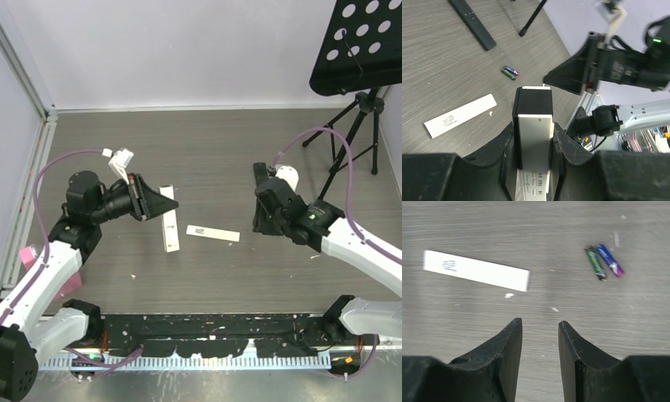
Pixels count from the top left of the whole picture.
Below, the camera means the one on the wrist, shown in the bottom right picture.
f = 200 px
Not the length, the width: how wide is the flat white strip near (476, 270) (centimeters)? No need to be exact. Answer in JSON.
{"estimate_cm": 3}
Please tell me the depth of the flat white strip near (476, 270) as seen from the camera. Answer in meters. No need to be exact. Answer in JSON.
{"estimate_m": 0.28}
